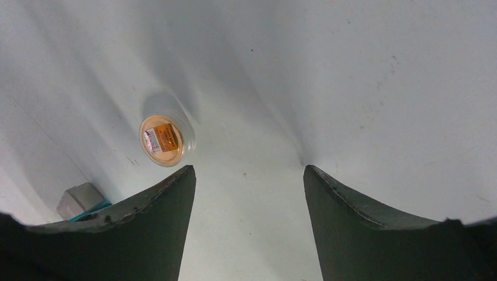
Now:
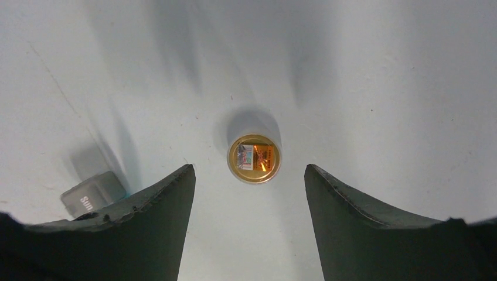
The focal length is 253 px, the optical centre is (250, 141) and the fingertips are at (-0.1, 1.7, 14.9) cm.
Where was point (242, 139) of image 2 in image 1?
[146, 123]
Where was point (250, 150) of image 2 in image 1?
[153, 133]
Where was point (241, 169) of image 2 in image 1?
[154, 154]
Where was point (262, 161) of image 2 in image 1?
[165, 142]
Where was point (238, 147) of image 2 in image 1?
[144, 133]
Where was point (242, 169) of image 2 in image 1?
[155, 153]
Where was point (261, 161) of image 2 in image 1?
[164, 142]
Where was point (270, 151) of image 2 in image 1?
[169, 129]
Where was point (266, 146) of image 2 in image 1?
[164, 125]
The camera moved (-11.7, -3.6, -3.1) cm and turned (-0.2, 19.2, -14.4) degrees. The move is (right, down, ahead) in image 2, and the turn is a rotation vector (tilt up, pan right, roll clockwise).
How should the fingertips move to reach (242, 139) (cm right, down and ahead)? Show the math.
In image 1: (146, 123)
Lens distortion: small
Without the rotation = (146, 123) rotated by (0.2, -19.2, 14.4) degrees = (38, 74)
Parallax in x = 38 - 242 = -204 px
Pixels from centre = 38 - 250 = -212 px
Depth = (focal length * move right - pixels from centre * move ahead) / parallax = (253 * (-11.7) - (-212) * (-3.1)) / (-204) = (-2960.1 - 657.2) / (-204) = -3617.3 / (-204) = 17.7 cm
Right of the camera = (x - centre x) * depth / focal length = (242 - 250) * 17.7 / 253 = -0.6 cm
Down from the camera = (y - centre y) * depth / focal length = (139 - 141) * 17.7 / 253 = -0.1 cm
From the fingertips = (right, down, depth) - fingertips = (-0.6, -0.1, 17.7) - (-0.1, 1.7, 14.9) = (-0.5, -1.8, 2.8) cm
Is that point where the fingertips would close? no
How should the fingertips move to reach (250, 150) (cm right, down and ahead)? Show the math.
In image 1: (153, 133)
Lens distortion: small
Without the rotation = (153, 133) rotated by (0.2, -19.2, 14.4) degrees = (44, 89)
Parallax in x = 44 - 250 = -206 px
Pixels from centre = 44 - 250 = -206 px
Depth = (focal length * move right - pixels from centre * move ahead) / parallax = (253 * (-11.7) - (-206) * (-3.1)) / (-206) = (-2960.1 - 638.6) / (-206) = -3598.7 / (-206) = 17.5 cm
Right of the camera = (x - centre x) * depth / focal length = (250 - 250) * 17.5 / 253 = 0.0 cm
Down from the camera = (y - centre y) * depth / focal length = (150 - 141) * 17.5 / 253 = 0.6 cm
From the fingertips = (right, down, depth) - fingertips = (0.0, 0.6, 17.5) - (-0.1, 1.7, 14.9) = (0.1, -1.1, 2.6) cm
Is that point where the fingertips would close? no
